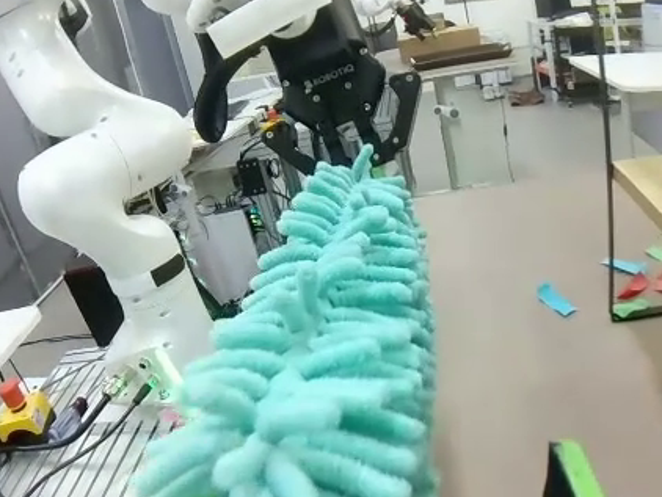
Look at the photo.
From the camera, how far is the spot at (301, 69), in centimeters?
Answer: It's 40.7 centimeters away.
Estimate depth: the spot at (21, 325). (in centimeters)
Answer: The spot at (21, 325) sits about 94.1 centimeters away.
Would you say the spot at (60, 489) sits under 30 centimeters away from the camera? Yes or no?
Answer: no
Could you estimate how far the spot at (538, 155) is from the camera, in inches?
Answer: 140.5 inches from the camera.
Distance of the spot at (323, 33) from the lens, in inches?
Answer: Around 15.2 inches.
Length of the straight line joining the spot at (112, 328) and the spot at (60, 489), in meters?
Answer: approx 1.704 meters
